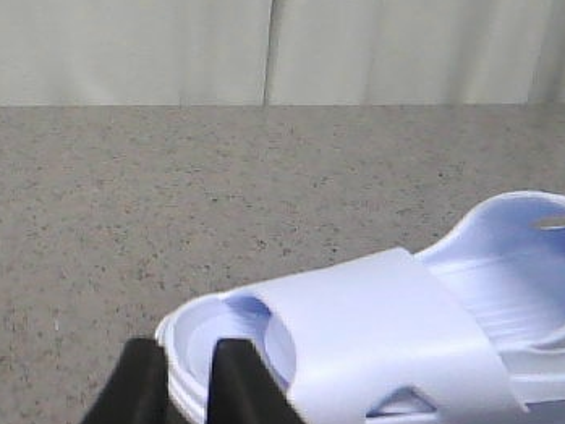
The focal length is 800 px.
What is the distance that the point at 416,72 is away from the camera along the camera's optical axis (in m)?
0.72

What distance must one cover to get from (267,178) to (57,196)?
5.70 inches

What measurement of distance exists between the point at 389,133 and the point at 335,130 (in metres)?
0.04

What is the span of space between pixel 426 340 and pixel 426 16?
1.441 ft

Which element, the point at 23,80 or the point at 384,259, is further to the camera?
the point at 23,80

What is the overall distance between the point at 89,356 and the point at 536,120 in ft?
1.66

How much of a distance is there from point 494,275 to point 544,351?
7.5 cm

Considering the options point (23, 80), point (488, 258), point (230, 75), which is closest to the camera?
point (488, 258)

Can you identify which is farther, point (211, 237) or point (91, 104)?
point (91, 104)

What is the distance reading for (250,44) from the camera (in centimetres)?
63.1

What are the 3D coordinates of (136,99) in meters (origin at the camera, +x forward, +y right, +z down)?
(0.620, -0.115, -0.089)

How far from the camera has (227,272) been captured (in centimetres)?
43.6

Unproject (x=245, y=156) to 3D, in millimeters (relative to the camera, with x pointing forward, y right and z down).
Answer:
(570, -27, -40)

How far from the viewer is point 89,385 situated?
13.43 inches

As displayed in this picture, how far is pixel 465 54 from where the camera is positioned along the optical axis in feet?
2.37

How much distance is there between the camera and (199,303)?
1.110 ft

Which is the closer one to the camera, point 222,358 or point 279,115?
point 222,358

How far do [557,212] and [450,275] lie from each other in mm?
54

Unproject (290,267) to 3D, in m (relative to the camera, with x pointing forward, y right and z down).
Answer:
(0.450, 0.004, 0.031)

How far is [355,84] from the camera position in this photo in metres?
0.69

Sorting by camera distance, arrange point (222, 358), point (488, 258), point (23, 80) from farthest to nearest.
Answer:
point (23, 80) → point (488, 258) → point (222, 358)

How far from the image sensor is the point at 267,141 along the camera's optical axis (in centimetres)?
59.6

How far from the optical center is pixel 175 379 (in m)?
0.30
